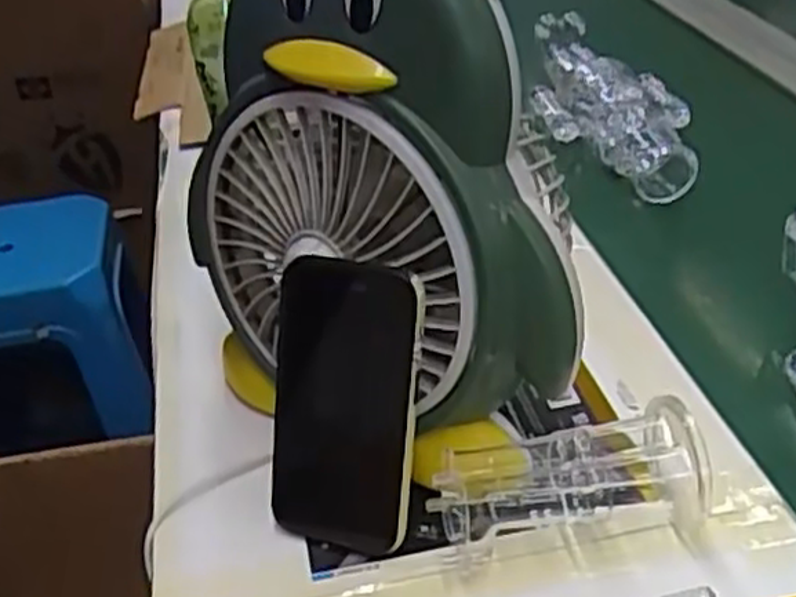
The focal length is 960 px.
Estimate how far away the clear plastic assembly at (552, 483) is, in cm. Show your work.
Opposite edges: (442, 528), (708, 458)
True size ≈ 14.2 cm
Size in the image = √((708 − 442)² + (528 − 458)²) = 275 px
Depth = focal length × true size ÷ size in the image = 960 × 14.2 ÷ 275 = 49.6 cm
